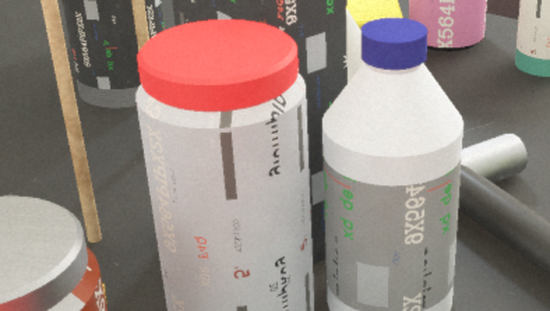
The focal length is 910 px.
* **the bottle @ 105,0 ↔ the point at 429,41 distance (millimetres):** 267
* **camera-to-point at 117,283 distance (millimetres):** 510
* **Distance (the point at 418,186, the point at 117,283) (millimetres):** 188
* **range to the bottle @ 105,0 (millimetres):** 657
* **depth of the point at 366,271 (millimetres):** 438
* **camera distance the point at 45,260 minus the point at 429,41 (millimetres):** -413
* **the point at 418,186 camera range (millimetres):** 411
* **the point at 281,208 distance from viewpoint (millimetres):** 408
